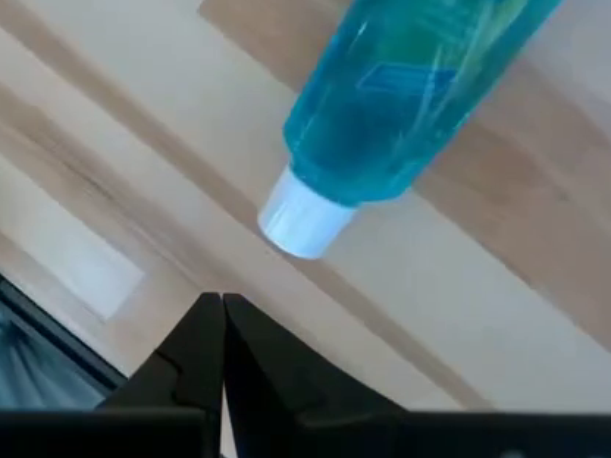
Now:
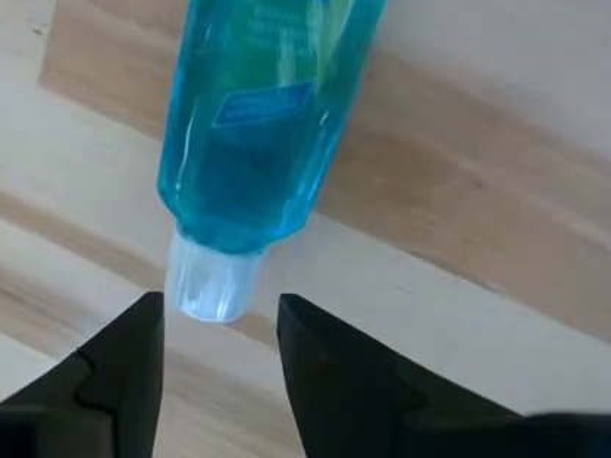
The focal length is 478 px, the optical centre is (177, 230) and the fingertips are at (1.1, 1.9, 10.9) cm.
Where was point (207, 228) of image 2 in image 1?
[318, 175]
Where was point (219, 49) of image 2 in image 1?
[385, 21]
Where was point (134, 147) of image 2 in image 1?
[266, 88]
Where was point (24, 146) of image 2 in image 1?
[164, 63]
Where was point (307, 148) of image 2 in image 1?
[430, 129]
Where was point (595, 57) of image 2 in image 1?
out of view
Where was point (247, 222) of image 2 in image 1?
[353, 180]
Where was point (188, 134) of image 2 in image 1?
[329, 88]
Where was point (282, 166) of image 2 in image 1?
[402, 139]
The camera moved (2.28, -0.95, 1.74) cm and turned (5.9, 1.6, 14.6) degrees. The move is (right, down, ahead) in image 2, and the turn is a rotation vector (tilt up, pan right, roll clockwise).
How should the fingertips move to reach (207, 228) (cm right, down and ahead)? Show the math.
In image 1: (318, 175)
Lens distortion: small
Without the rotation = (318, 175) rotated by (-5.9, -1.6, -14.6) degrees = (291, 193)
Shift in x = 291 - 207 = 84 px
Pixels from centre = 291 - 177 = 114 px
Depth = (focal length × move right - pixels from centre × move ahead) / shift = (478 × 2.28 - 114 × 1.74) / 84 = (1089.84 - 198.36) / 84 = 891.48 / 84 = 10.6 cm
Right of the camera = (x - centre x) × depth / focal length = (207 - 177) × 10.6 / 478 = 0.7 cm
Down from the camera = (y - centre y) × depth / focal length = (228 - 230) × 10.6 / 478 = 0.0 cm
Offset = (right, down, depth) - fingertips = (0.7, 0.0, 10.6) - (1.1, 1.9, 10.9) = (-0.4, -1.9, -0.3) cm
If I closed now, would that point be between the fingertips? no
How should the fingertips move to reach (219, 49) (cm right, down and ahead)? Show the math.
In image 1: (385, 21)
Lens distortion: small
Without the rotation = (385, 21) rotated by (-5.9, -1.6, -14.6) degrees = (311, 38)
Shift in x = 311 - 219 = 92 px
Pixels from centre = 311 - 177 = 134 px
Depth = (focal length × move right - pixels from centre × move ahead) / shift = (478 × 2.28 - 134 × 1.74) / 92 = (1089.84 - 233.16) / 92 = 856.68 / 92 = 9.3 cm
Right of the camera = (x - centre x) × depth / focal length = (219 - 177) × 9.3 / 478 = 0.8 cm
Down from the camera = (y - centre y) × depth / focal length = (49 - 230) × 9.3 / 478 = -3.5 cm
Offset = (right, down, depth) - fingertips = (0.8, -3.5, 9.3) - (1.1, 1.9, 10.9) = (-0.3, -5.4, -1.6) cm
If I closed now, would that point be between the fingertips? no
